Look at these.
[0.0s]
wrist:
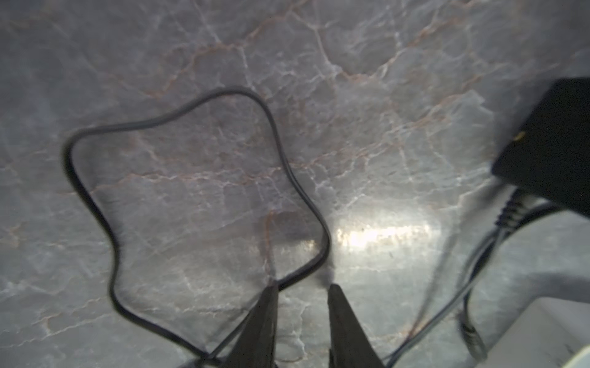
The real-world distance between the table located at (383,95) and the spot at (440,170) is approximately 3.6 cm.
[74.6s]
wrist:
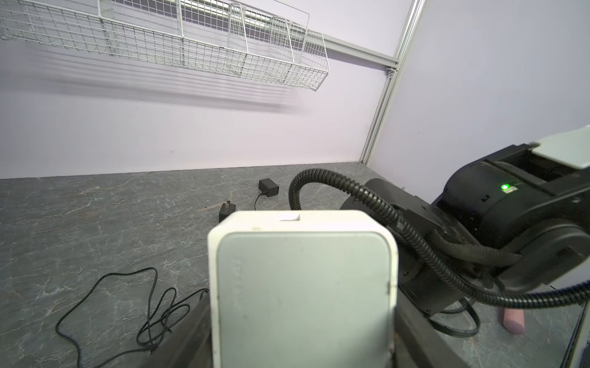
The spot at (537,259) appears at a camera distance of 13.5 cm.
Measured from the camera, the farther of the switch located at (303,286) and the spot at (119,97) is the spot at (119,97).
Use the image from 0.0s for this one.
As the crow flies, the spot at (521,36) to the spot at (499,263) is 8.7 cm.
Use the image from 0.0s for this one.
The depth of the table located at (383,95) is 6.9 cm.
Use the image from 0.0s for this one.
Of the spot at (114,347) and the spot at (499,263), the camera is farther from the spot at (114,347).
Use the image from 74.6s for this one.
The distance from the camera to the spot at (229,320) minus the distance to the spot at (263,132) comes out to -61.7 cm.
